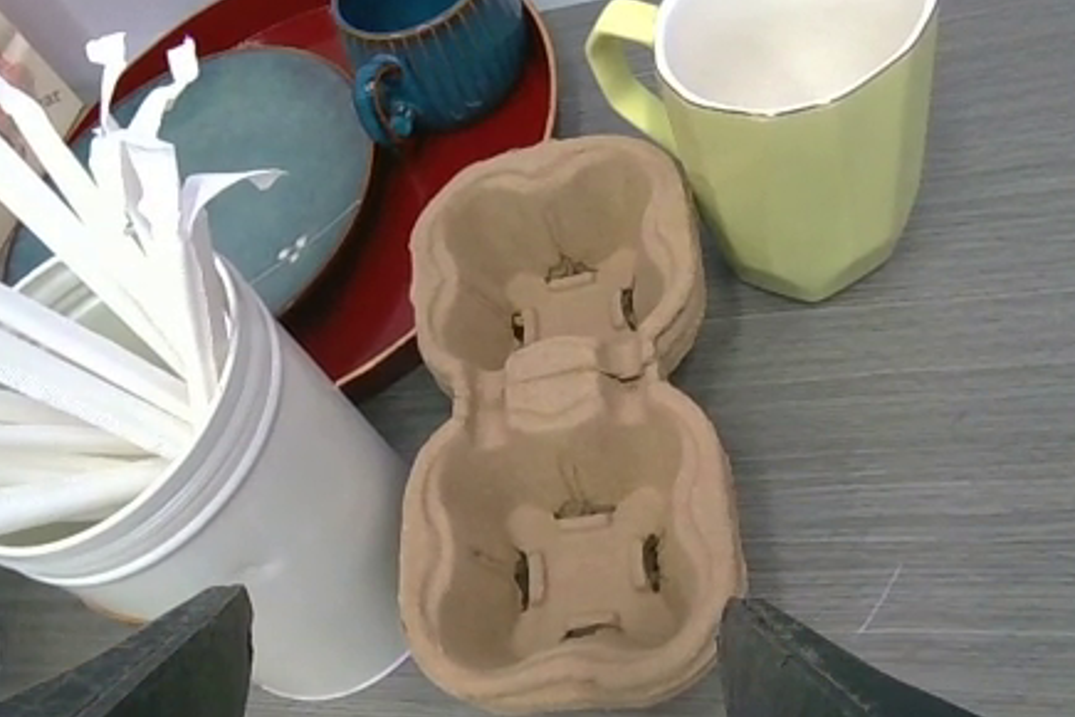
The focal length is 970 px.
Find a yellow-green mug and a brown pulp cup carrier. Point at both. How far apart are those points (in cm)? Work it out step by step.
Yellow-green mug: pixel (794, 40), depth: about 33.5 cm
Brown pulp cup carrier: pixel (574, 567), depth: about 33.8 cm
Offset across the image: about 19.9 cm
Depth offset = 33.8 - 33.5 = 0.3 cm
Straight-line distance = sqrt(offset across the image^2 + depth offset^2) = sqrt(19.9^2 + 0.3^2) = 19.9 cm
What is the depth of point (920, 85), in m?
0.29
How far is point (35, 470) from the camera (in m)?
0.27
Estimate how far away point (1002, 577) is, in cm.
30.9
